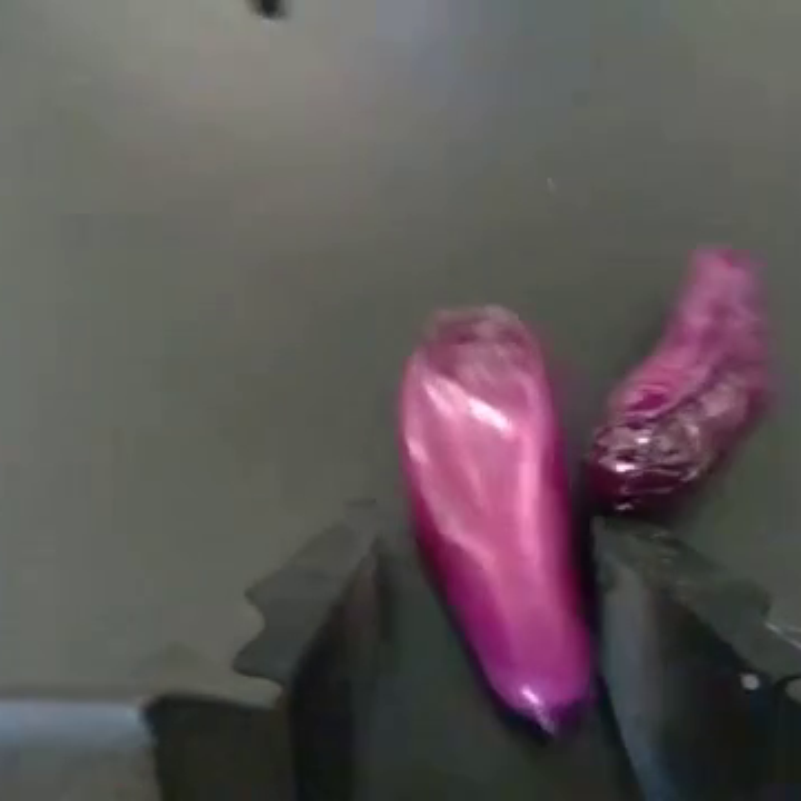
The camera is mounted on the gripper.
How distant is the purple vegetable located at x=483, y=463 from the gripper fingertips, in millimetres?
20

